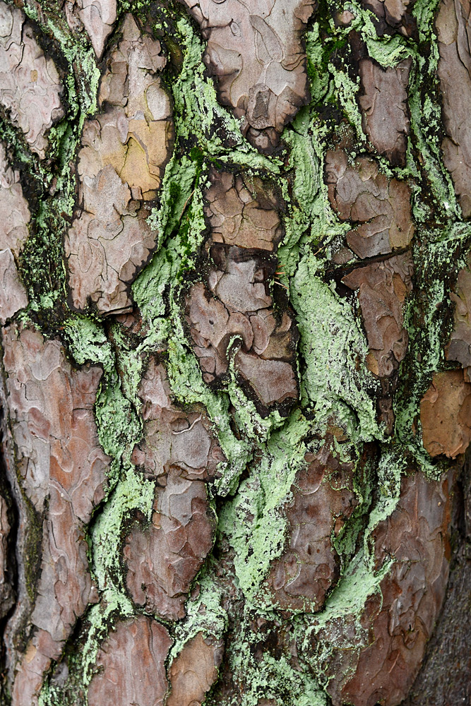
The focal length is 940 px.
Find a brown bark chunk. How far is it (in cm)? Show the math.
Pixel: (120, 174)
Opposite edges: (99, 309), (135, 21)
Size in the image = sqrt((135 - 99)**2 + (309 - 21)**2) = 290 px
Physical size ~ 16.0 cm
Distance = focal length * physical size / size in the image = 940 * 16.0 / 290 = 51.9 cm
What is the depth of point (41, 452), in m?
0.550
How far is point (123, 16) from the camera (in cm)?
51.1
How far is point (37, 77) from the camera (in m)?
0.530
